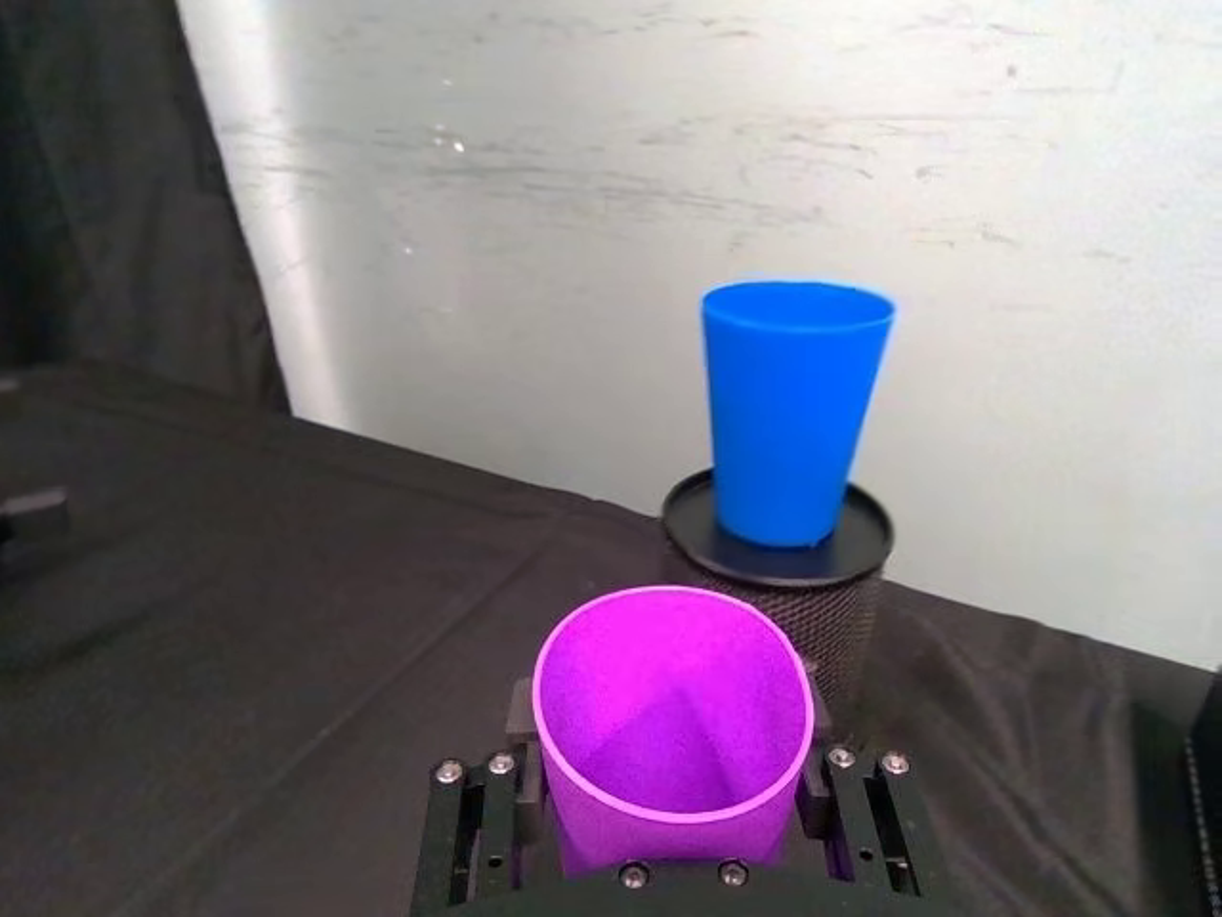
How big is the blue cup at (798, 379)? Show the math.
True size ≈ 9.5 cm
Endpoints: (798, 283), (798, 545)
Apparent size = 545 - 283 = 262 px
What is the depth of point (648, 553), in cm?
42.6
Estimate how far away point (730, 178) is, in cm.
65.4
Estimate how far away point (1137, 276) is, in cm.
54.4
